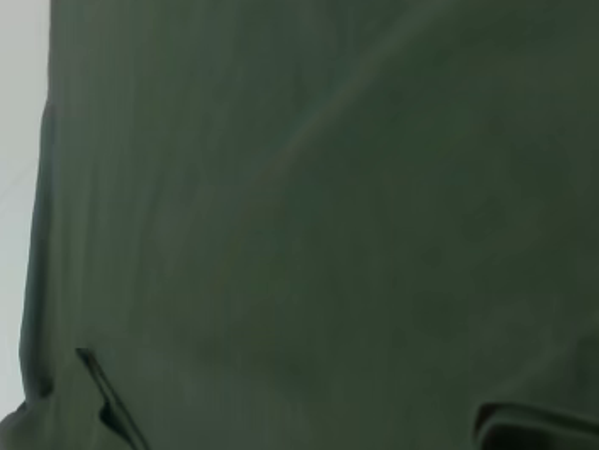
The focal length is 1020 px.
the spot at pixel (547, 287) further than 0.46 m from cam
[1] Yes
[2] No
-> 2
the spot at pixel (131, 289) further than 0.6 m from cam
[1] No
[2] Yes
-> 1
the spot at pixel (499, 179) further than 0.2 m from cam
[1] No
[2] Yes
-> 2
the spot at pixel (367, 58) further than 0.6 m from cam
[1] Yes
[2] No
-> 2
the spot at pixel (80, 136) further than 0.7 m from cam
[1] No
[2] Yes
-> 1
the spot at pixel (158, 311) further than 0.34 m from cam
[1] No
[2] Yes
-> 2
